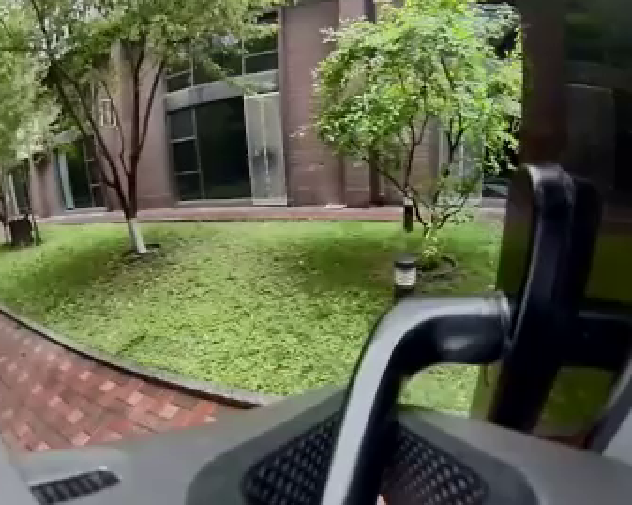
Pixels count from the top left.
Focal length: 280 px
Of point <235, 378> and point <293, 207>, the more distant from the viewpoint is point <293, 207>.
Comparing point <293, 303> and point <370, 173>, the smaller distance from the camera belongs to point <293, 303>.
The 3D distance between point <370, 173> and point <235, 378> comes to 4.61 metres.
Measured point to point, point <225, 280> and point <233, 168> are 4.50 metres apart.
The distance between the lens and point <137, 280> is 2.97 metres.
